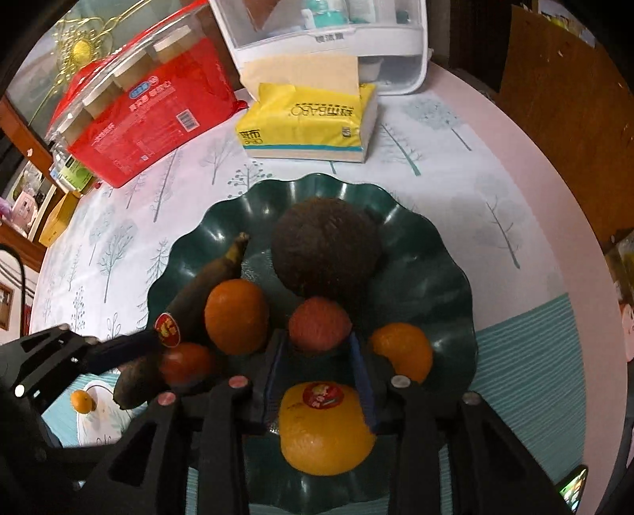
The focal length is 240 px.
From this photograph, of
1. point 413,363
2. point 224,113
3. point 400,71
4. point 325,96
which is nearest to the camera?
point 413,363

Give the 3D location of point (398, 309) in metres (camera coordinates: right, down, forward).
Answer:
(0.051, 0.023, 0.146)

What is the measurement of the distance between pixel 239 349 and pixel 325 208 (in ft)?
0.30

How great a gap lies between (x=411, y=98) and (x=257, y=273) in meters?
0.31

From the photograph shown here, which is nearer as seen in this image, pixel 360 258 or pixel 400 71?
pixel 360 258

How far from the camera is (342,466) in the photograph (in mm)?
87

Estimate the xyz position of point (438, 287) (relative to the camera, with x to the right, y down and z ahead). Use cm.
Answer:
(7.4, 0.9, 13.6)

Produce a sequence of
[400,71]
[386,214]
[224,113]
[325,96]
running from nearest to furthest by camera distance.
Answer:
[386,214] → [325,96] → [400,71] → [224,113]

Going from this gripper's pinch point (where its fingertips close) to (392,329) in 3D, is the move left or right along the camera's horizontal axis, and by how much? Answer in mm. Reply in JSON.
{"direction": "right", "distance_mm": 38}

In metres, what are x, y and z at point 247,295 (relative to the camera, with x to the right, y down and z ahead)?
(-0.039, 0.013, 0.130)

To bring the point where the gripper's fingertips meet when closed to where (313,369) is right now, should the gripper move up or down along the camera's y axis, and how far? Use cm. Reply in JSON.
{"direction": "down", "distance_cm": 2.4}

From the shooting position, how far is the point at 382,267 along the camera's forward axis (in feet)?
0.52

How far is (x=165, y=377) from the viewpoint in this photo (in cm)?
12.7

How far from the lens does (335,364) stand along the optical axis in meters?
0.14

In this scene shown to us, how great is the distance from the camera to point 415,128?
8.84 inches

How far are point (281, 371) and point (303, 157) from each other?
0.674 feet

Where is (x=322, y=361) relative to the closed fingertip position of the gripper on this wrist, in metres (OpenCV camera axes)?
(0.002, 0.019, 0.015)

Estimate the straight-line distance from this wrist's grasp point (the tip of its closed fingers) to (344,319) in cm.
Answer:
2.4

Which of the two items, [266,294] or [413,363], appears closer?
[413,363]

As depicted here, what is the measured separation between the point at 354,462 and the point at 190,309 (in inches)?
5.32

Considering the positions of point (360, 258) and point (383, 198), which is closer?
point (360, 258)

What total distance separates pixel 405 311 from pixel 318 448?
0.10 m

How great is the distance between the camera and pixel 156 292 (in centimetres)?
16.9

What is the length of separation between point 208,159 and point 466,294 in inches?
12.58

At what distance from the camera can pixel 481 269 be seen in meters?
0.15

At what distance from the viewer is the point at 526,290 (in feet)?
0.45

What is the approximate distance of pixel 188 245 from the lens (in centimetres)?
18.3
